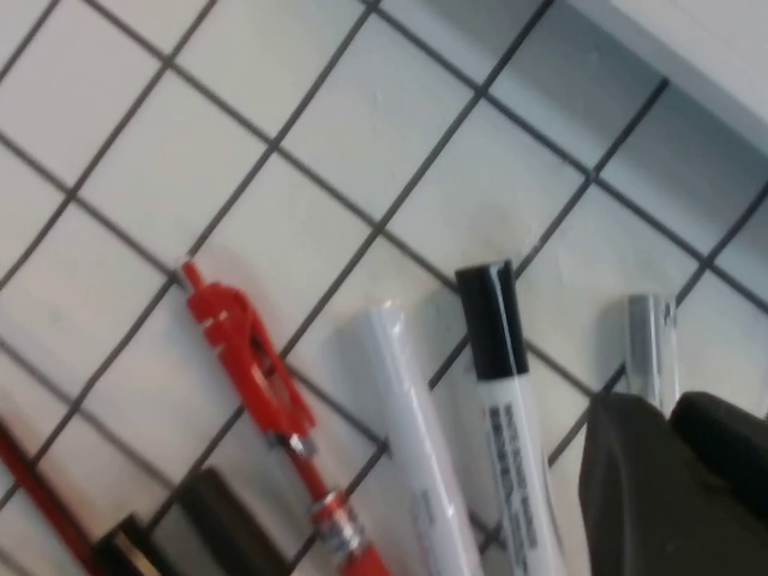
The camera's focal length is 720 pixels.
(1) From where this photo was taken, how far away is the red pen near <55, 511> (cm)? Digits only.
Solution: 21.0
